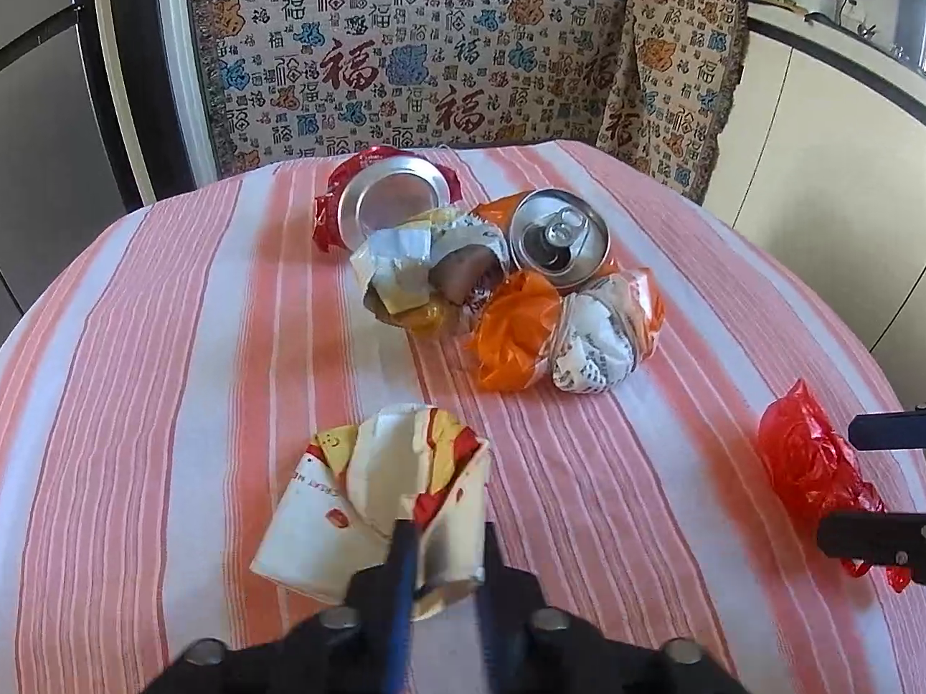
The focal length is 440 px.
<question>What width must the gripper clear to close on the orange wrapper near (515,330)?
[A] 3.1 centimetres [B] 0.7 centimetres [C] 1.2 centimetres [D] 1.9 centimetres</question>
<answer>[A]</answer>
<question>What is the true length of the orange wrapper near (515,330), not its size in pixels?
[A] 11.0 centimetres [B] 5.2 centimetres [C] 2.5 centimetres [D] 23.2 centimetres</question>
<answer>[B]</answer>
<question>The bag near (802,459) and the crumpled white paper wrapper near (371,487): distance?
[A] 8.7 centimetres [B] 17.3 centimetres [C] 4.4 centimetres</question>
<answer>[B]</answer>
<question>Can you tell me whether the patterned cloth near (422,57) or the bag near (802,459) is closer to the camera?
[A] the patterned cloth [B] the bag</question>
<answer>[B]</answer>
